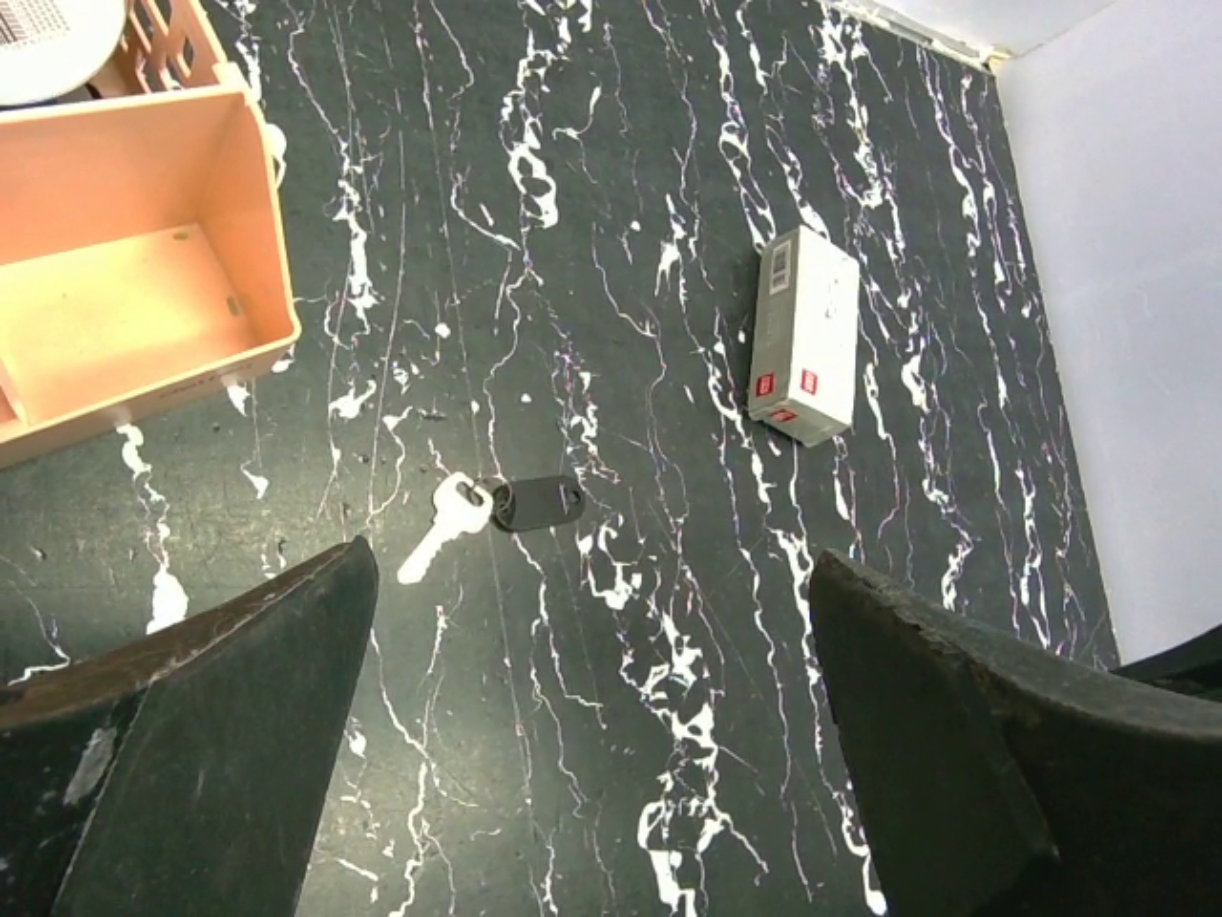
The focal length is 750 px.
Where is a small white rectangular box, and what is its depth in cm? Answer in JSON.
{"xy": [804, 354], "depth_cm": 41.4}
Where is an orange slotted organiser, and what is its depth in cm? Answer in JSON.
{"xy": [146, 297], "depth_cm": 26.3}
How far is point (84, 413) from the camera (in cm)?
21.4
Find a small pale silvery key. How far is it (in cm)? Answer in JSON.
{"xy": [464, 514], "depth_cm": 32.0}
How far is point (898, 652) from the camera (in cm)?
10.3
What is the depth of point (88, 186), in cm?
21.7
